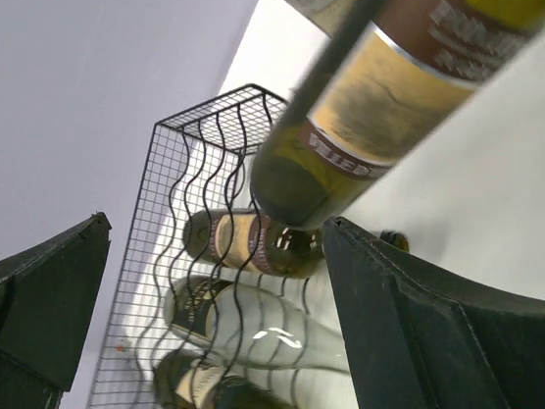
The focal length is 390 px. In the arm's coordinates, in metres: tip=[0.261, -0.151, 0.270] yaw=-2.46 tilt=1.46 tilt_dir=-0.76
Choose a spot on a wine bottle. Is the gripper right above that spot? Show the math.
Wine bottle: at (186, 383)
Spot straight below the gripper: (482, 308)
Gap right in the image ≈ -0.289 m
Gap up in the image ≈ -0.045 m
Image right, in the arm's axes = (cos(yaw), sin(yaw)) = (cos(-2.46), sin(-2.46)) = (-0.777, -0.630)
Image up, in the arm's axes = (-sin(yaw), cos(yaw)) = (0.630, -0.777)
Move = gap right × image right + gap up × image up = -0.289 × (-0.777, -0.630) + (-0.045) × (0.630, -0.777) = (0.196, 0.217) m
Goal = tip + move = (0.261, -0.151) + (0.196, 0.217) = (0.457, 0.066) m
Length of the move = √(0.196² + 0.217²) = 0.292 m
Lined up (within 0.02 m)? 0.292 ≥ 0.02, so no
